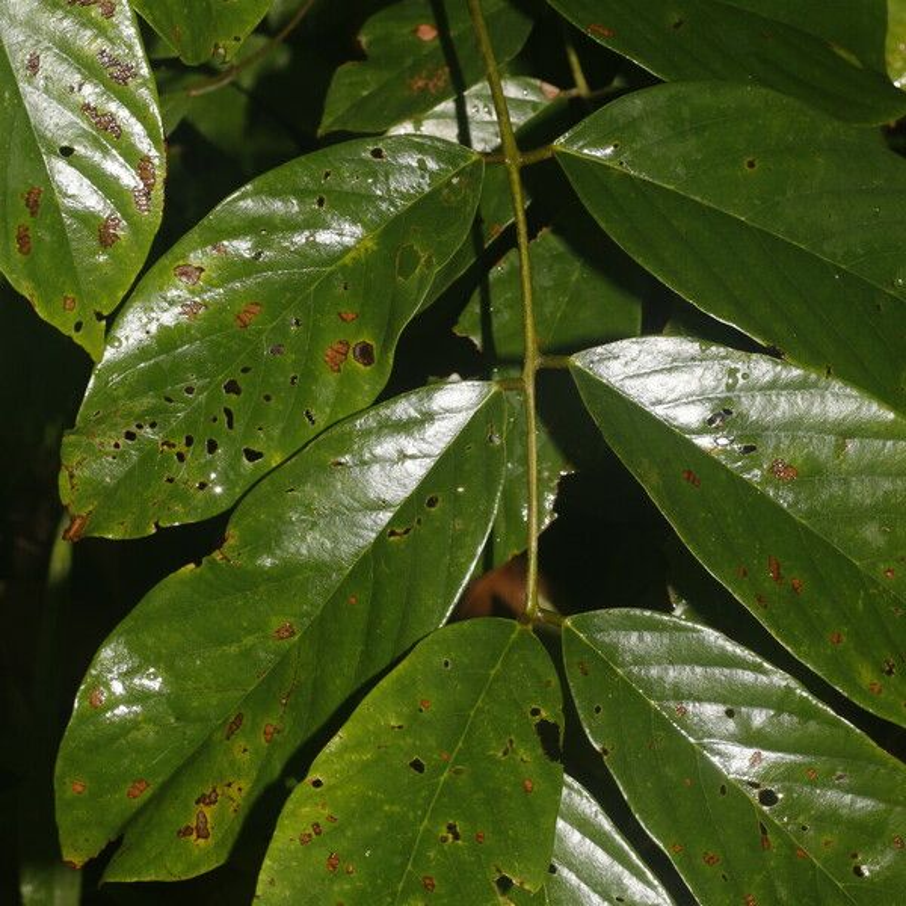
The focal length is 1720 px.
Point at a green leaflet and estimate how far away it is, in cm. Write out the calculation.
Location: (278, 631)
Opposite edges: (70, 858), (496, 391)
Span in pixels = sqrt((496 - 70)^2 + (858 - 391)^2) = 632 px
Real span ≈ 13.0 cm
Depth = focal length * real span / span in pixels = 1720 * 13.0 / 632 = 35.4 cm
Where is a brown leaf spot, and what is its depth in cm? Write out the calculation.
Location: (145, 184)
Opposite edges: (142, 213), (147, 154)
Span in pixels = sqrt((147 - 142)^2 + (213 - 154)^2) = 59 px
Real span ≈ 1.2 cm
Depth = focal length * real span / span in pixels = 1720 * 1.2 / 59 = 35.0 cm
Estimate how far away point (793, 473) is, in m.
0.36
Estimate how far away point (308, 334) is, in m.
0.38
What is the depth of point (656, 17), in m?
0.41
